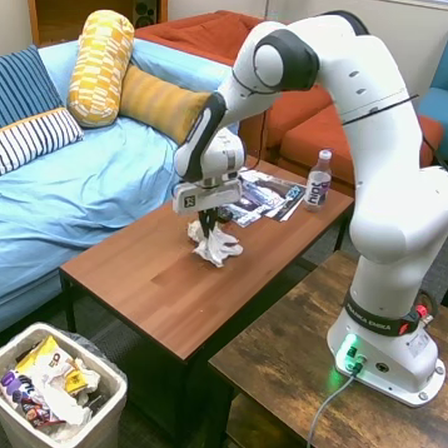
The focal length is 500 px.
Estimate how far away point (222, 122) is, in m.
1.045
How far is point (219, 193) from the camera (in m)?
1.352
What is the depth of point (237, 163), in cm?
119.3
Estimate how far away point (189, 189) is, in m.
1.310
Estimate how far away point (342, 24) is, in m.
0.843
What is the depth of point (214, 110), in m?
1.042
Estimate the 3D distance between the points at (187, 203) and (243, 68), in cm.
44.2
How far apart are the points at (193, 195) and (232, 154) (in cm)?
19.0
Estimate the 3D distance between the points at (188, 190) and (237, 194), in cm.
15.4
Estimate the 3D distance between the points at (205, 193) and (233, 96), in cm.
36.9
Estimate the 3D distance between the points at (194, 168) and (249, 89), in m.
0.233
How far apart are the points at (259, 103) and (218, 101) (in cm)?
8.5
